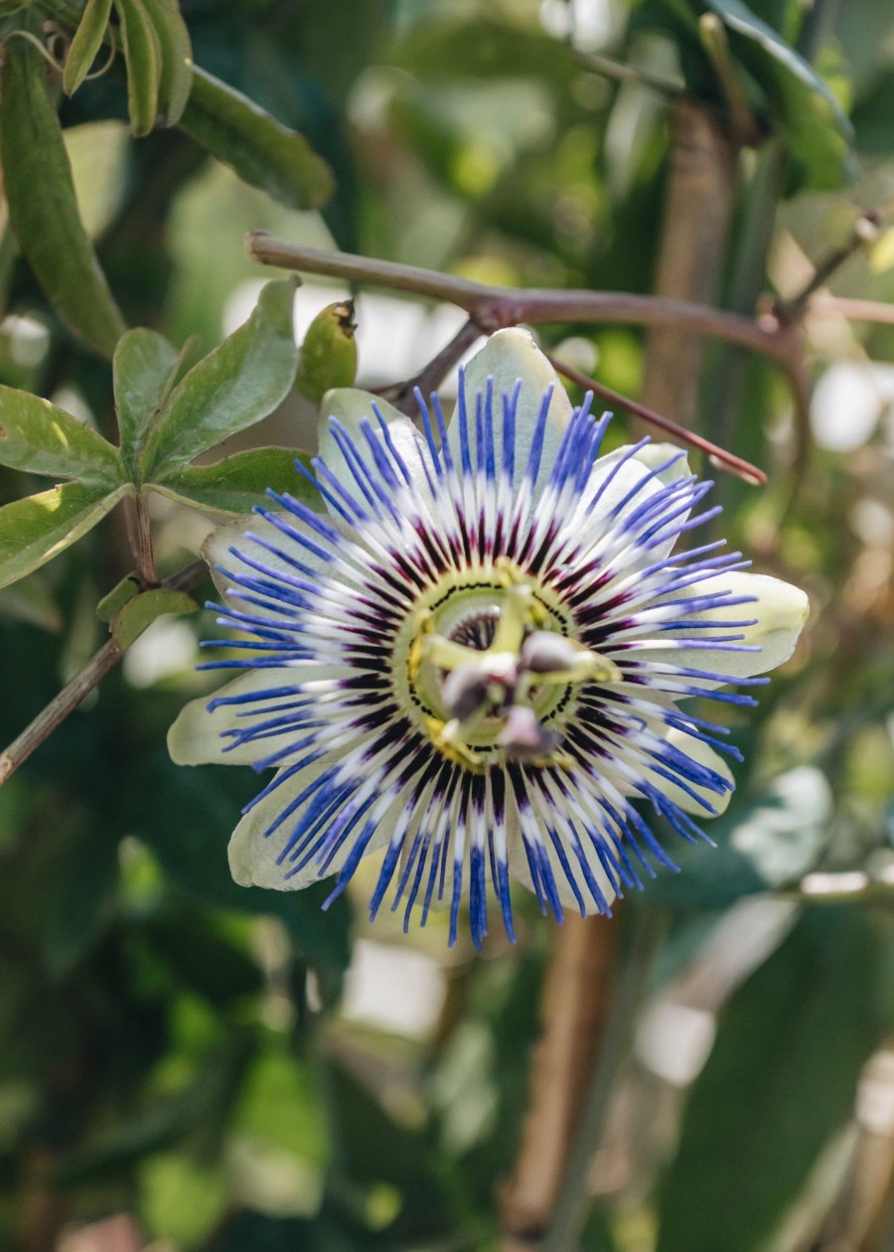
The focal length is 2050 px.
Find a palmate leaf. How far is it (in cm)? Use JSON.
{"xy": [224, 387], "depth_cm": 25.6}
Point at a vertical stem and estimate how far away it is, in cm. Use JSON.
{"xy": [690, 254], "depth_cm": 34.2}
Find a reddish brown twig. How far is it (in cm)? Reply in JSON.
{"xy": [665, 424], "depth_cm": 27.2}
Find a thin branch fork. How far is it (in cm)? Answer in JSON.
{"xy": [557, 309], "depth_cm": 28.0}
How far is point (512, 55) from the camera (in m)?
0.420
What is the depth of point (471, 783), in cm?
26.0
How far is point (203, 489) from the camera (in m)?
0.257
